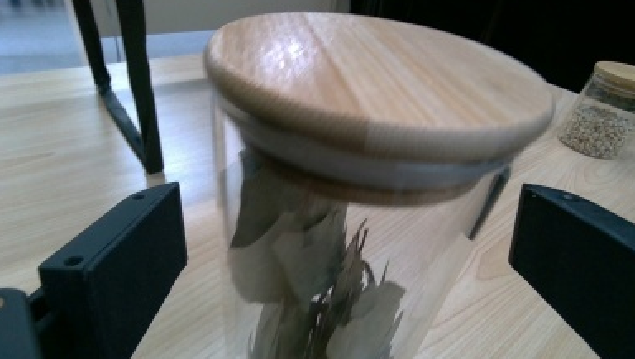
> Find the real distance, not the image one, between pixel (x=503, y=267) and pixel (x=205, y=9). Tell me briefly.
~67.3 inches
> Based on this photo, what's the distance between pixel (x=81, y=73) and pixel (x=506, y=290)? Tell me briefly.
Somewhere around 20.4 inches.
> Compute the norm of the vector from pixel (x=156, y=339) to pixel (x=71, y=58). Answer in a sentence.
They're about 96.0 inches apart.
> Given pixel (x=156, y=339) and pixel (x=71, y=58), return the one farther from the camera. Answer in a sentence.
Pixel (x=71, y=58) is further.
